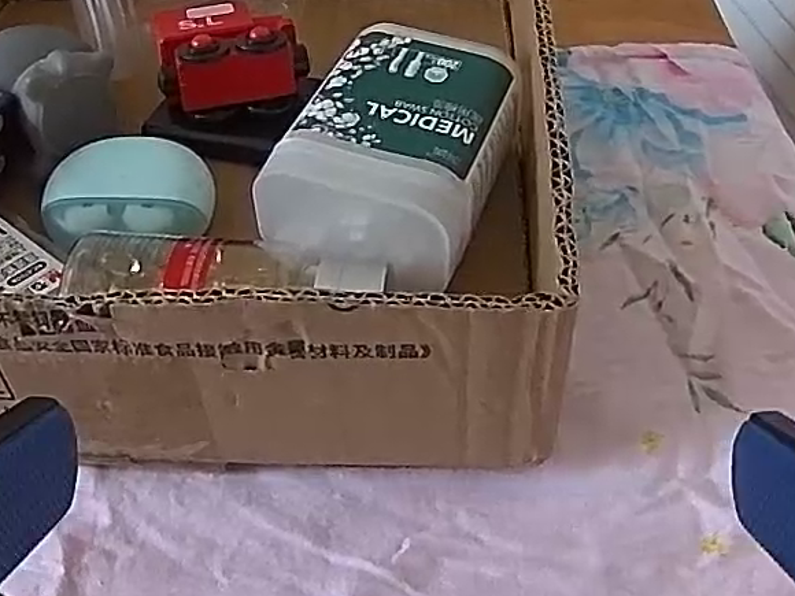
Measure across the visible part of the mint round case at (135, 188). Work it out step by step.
Actual size ≈ 5.9 cm
Endpoints: (40, 200), (213, 180)
Size in the image = √((213 − 40)² + (200 − 180)²) = 174 px
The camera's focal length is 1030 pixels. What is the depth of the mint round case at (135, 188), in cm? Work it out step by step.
Depth = focal length × actual size ÷ size in the image = 1030 × 5.9 ÷ 174 = 34.9 cm
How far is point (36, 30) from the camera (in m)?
0.368
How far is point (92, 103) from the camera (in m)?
0.344
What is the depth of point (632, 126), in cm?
40.9
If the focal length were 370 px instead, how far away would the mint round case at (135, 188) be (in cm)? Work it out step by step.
Depth = focal length × actual size ÷ size in the image = 370 × 5.9 ÷ 174 = 12.5 cm
